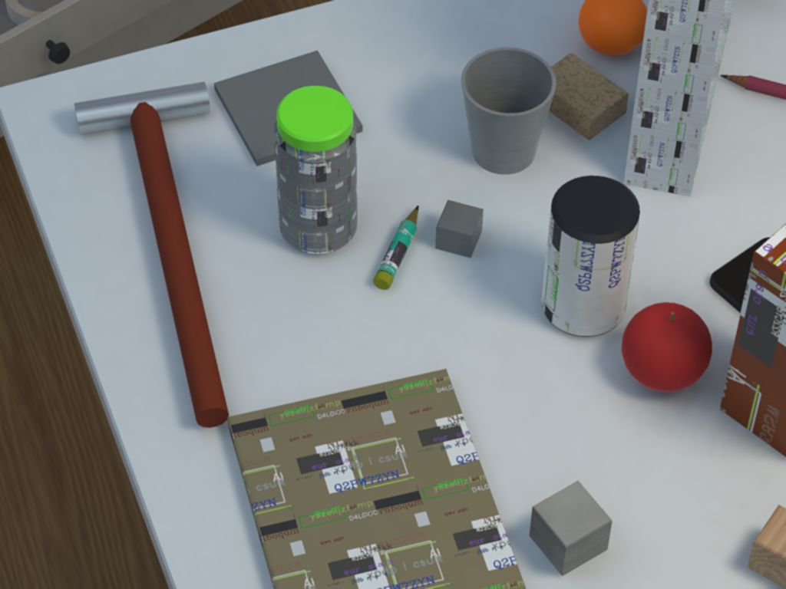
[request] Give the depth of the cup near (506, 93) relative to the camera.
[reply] 1.78 m
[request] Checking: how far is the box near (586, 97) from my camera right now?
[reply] 1.80 m
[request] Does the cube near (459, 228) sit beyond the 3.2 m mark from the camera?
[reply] no
